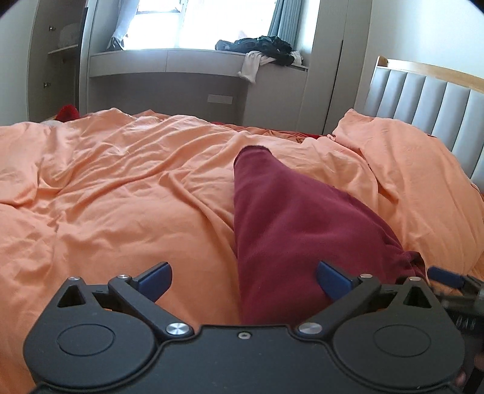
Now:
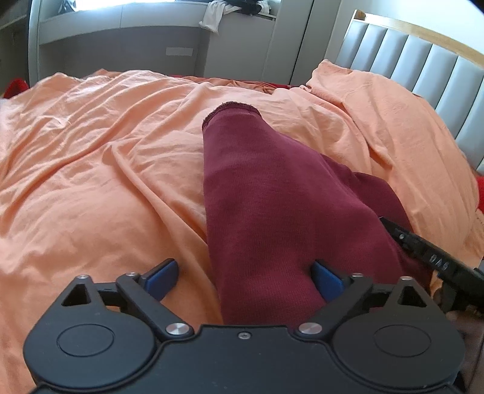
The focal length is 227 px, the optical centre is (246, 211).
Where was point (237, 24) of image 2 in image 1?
[272, 74]
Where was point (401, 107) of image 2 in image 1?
[414, 148]
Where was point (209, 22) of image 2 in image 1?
[247, 72]
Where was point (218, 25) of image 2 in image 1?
[255, 76]
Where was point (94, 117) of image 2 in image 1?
[150, 150]
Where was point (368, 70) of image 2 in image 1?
[392, 114]
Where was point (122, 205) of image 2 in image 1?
[178, 209]
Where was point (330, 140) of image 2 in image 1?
[344, 181]
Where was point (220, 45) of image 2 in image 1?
[258, 95]
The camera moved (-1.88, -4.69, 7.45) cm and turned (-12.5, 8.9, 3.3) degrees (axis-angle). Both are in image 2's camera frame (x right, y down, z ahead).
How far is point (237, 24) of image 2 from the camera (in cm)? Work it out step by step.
Same point in image 1: (272, 74)
Lens distortion: too large to triangulate
Estimated depth ≈ 126.9 cm
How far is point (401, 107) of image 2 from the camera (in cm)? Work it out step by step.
Same point in image 1: (414, 148)
Lens distortion: too large to triangulate
Estimated depth ≈ 47.3 cm
